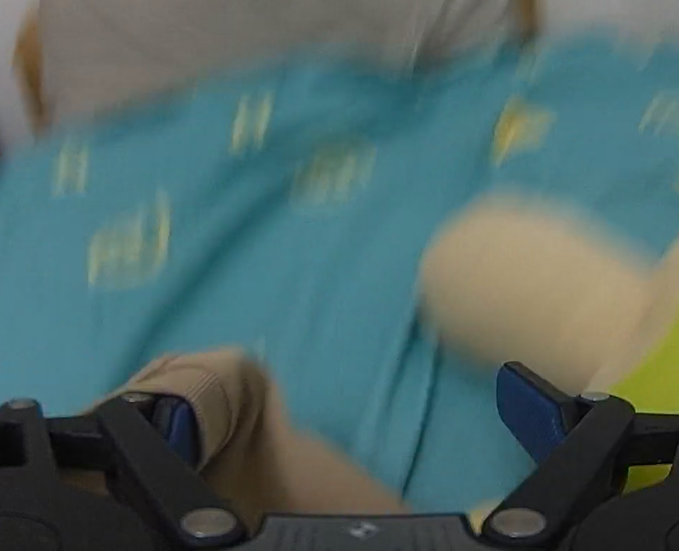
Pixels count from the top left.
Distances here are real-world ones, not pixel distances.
The straight-line distance between the spot at (584, 30) and the spot at (175, 126) is 22.9in.
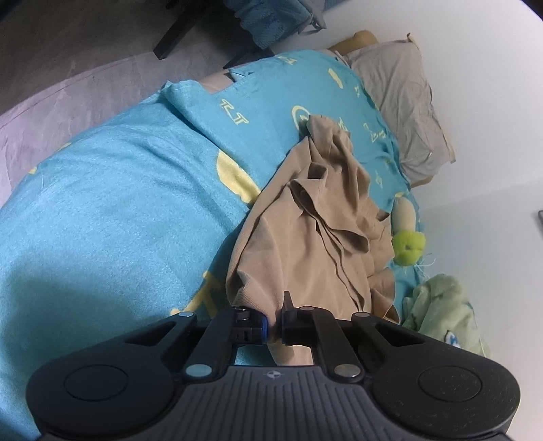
The straight-line distance between the spot at (334, 76) and the spot at (406, 334) is 28.0in.
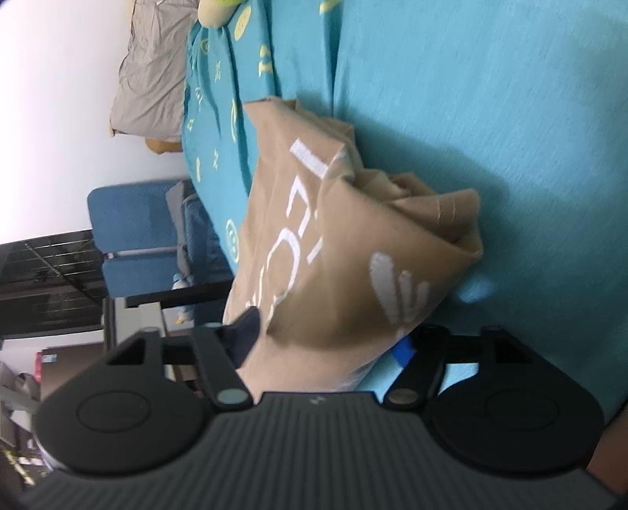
The straight-line distance between the spot at (482, 350) and the spot at (490, 110) is 3.7in.
